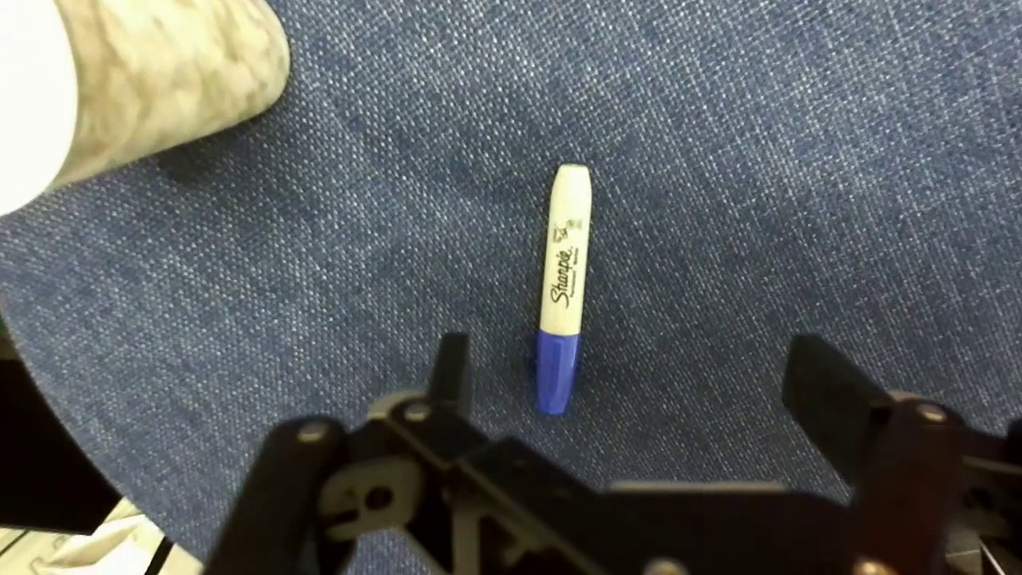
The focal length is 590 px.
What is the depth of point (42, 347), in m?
0.357
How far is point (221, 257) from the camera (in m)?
0.323
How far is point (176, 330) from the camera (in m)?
0.343
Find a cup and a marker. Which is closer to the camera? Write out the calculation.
Cup: pixel (132, 74), depth: about 17.1 cm
Marker: pixel (572, 188), depth: about 27.8 cm
Compare the depths: 17.1 < 27.8
Answer: cup
